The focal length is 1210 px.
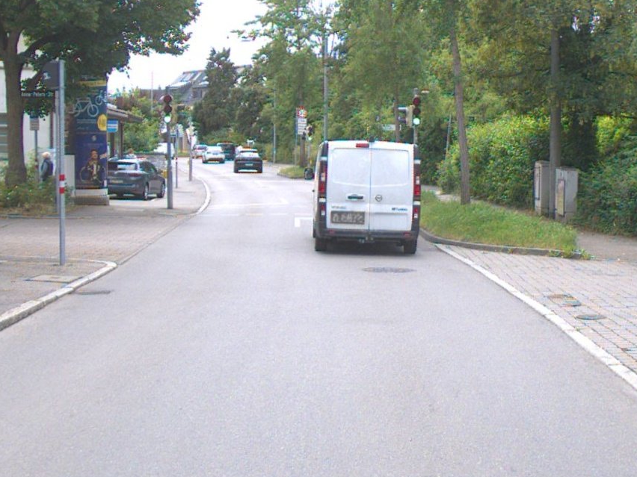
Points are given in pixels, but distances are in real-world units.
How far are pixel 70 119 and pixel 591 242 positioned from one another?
61.2 ft

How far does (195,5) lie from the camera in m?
32.5

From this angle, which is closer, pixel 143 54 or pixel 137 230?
pixel 137 230

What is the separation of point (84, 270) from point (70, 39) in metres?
17.6

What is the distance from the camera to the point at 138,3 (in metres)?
32.1

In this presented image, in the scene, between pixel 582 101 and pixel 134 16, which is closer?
pixel 582 101

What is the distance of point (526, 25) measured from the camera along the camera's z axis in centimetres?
3045

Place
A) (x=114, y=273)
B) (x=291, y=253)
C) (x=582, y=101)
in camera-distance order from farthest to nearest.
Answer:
(x=582, y=101) → (x=291, y=253) → (x=114, y=273)

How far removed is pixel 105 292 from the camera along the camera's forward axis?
49.3ft

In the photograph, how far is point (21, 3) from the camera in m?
35.0

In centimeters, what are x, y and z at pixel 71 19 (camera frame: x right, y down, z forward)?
(-694, -591, 3443)

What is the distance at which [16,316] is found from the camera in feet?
41.3

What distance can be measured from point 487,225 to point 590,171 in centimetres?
1021

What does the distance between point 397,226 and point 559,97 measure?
11.2 m

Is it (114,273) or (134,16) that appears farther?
(134,16)

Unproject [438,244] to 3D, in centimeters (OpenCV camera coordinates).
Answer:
(237, 12, 2373)

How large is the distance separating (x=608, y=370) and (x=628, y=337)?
6.04ft

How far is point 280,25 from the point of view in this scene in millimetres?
79189

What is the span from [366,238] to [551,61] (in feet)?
45.5

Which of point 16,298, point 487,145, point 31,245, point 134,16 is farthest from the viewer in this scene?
point 487,145

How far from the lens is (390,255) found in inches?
813

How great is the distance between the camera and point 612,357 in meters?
9.85

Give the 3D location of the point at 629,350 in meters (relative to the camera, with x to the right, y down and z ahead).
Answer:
(2.66, 0.92, 10.23)
